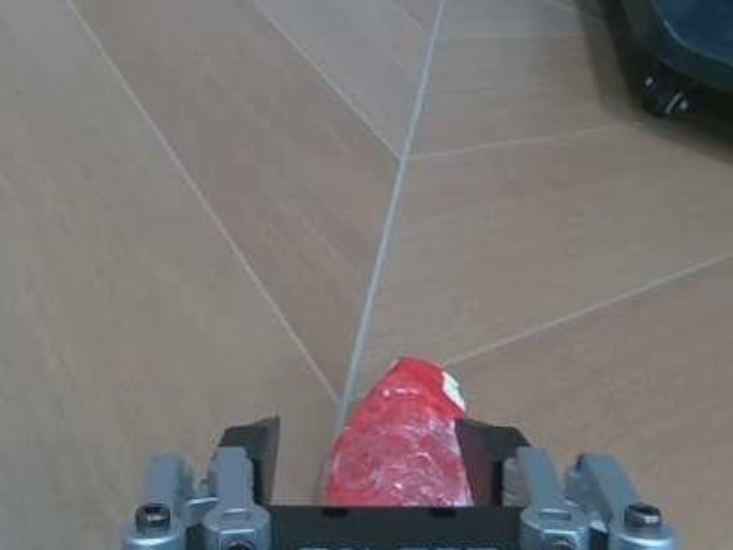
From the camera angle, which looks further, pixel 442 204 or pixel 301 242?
pixel 442 204

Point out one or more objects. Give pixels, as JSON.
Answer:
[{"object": "red crumpled wrapper", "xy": [395, 434]}]

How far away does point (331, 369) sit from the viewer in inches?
12.43

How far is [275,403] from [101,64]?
9.59 inches

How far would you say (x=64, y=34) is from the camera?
0.427 meters

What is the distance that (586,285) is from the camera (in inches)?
16.36

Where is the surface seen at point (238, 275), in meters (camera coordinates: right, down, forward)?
(-0.059, 0.001, 0.336)

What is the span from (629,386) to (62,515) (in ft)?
0.873

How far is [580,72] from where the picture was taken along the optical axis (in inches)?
25.05

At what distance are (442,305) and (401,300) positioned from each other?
0.073 feet

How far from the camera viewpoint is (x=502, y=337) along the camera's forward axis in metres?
0.363

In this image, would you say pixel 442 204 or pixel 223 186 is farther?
pixel 442 204

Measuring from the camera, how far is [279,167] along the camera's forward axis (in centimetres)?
40.5

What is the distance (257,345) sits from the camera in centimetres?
31.2

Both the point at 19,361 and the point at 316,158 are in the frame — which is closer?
the point at 19,361

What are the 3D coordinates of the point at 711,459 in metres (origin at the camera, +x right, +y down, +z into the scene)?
(0.162, 0.087, 0.350)

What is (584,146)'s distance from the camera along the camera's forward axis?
0.539 meters
